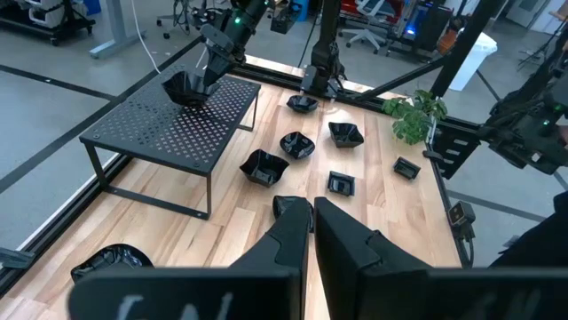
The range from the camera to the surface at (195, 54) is 9 feet.
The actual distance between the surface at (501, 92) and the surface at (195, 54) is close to 11 feet.
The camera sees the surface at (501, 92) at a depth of 11 feet.
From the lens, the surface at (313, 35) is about 13 feet away.
